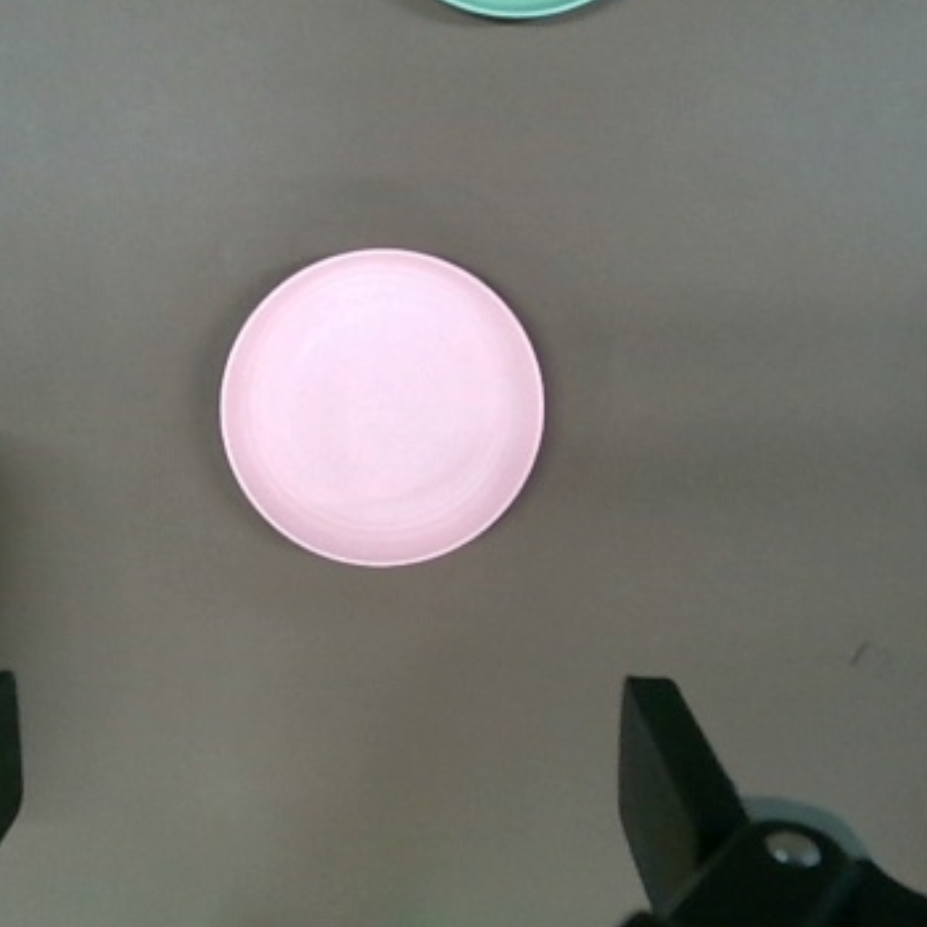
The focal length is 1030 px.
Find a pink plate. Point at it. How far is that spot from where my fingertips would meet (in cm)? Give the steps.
Where the fingertips would meet: at (319, 739), depth ≈ 16.4 cm
Pink plate: at (384, 394), depth ≈ 64.6 cm
Ahead = object depth - fingertip depth = 64.6 - 16.4 = 48.2 cm
Right of the fingertips ≈ 1.1 cm
Down from the fingertips ≈ -3.5 cm
Distance = √(ahead² + right² + down²) = √(48.2² + 1.1² + (-3.5)²) = 48.3 cm
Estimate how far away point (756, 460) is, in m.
0.658
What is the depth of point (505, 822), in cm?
69.3
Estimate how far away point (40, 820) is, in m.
0.690
